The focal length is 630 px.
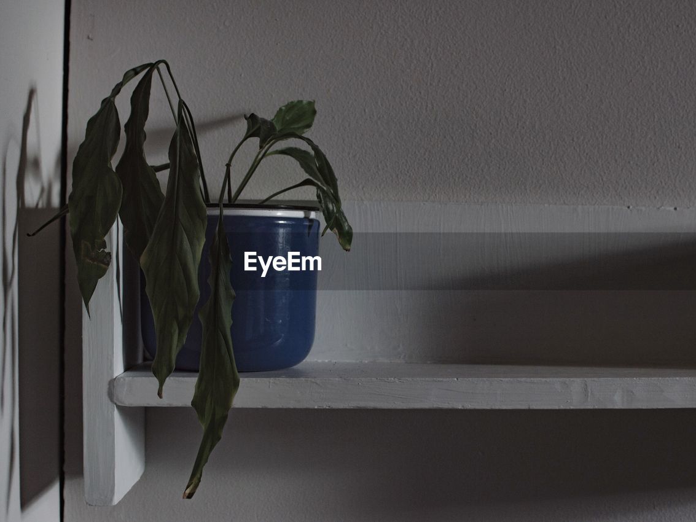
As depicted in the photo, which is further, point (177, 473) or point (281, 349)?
point (177, 473)

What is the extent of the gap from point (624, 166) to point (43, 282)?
0.69 metres

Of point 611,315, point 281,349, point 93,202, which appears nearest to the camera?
point 93,202

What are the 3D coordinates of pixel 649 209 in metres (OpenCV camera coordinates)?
(0.36, -0.06, 0.74)

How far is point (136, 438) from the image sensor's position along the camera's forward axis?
681 millimetres

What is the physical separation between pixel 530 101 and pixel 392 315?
0.31 metres

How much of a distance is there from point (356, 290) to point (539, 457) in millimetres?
302

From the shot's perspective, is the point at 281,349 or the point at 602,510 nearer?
the point at 281,349

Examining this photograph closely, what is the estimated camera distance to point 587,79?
0.77 metres

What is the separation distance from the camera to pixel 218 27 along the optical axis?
29.6 inches

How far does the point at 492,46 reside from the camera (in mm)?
762

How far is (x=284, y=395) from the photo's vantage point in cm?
58

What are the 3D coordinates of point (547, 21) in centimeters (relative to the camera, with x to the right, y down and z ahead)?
(24, -29, 77)

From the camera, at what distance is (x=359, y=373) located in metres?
0.63

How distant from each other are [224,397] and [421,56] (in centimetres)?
48

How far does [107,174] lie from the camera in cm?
52

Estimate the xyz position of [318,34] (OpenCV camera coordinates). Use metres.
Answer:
(-0.04, -0.27, 0.76)

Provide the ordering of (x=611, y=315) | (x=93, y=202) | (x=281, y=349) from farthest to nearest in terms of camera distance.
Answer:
1. (x=611, y=315)
2. (x=281, y=349)
3. (x=93, y=202)

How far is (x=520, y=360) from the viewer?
28.8 inches

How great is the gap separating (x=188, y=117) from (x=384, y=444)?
440 mm

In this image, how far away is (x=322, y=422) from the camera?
0.75m

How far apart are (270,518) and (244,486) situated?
51mm

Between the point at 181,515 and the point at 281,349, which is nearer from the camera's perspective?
the point at 281,349
